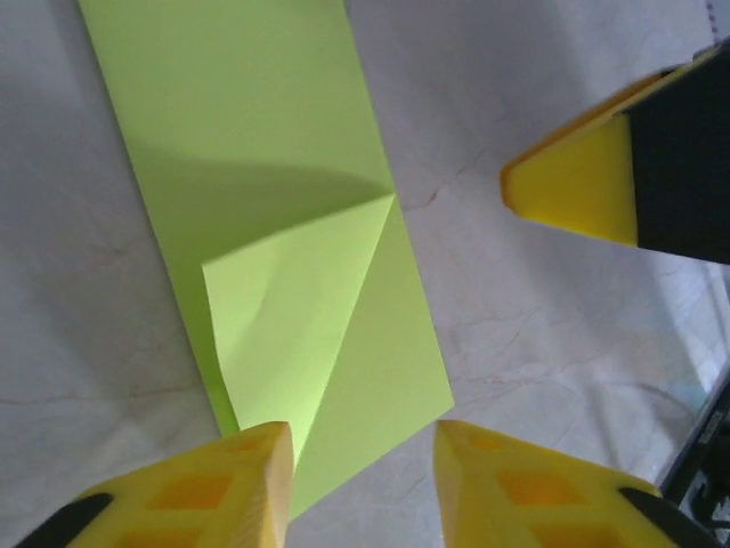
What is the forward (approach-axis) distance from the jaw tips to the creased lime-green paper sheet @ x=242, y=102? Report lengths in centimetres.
Approx. 9.1 cm.

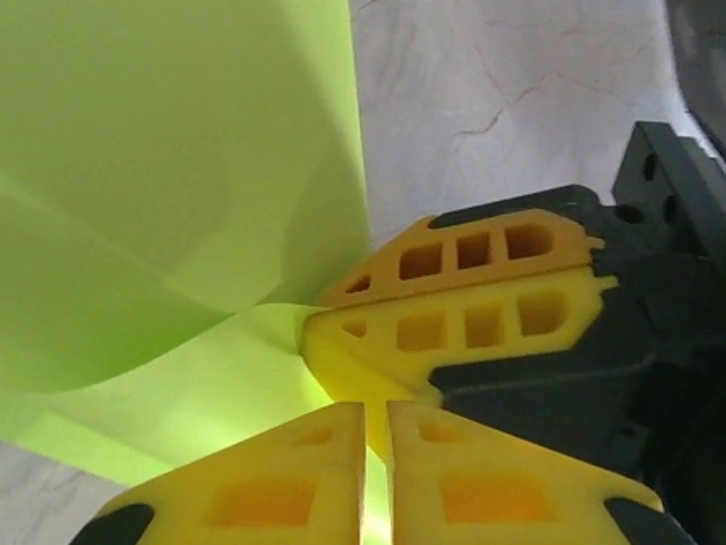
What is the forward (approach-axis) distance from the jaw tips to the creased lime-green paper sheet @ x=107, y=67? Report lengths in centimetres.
Approx. 4.1 cm.

